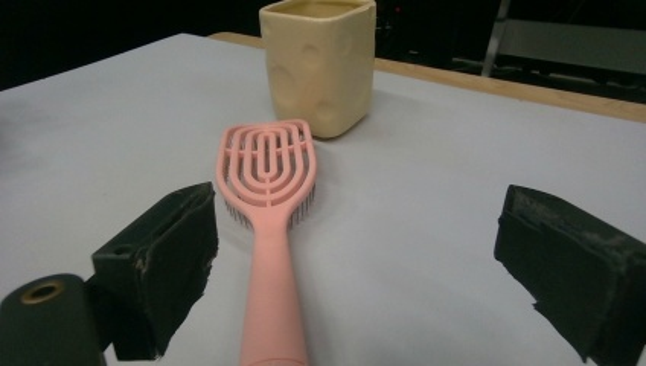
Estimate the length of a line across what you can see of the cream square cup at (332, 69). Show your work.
Actual size ≈ 9.7 cm
Edges: (267, 69), (372, 69)
Apparent size = 372 − 267 = 105 px
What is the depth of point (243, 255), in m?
0.220
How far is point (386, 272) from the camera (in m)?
0.205
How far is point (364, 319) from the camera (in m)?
0.183
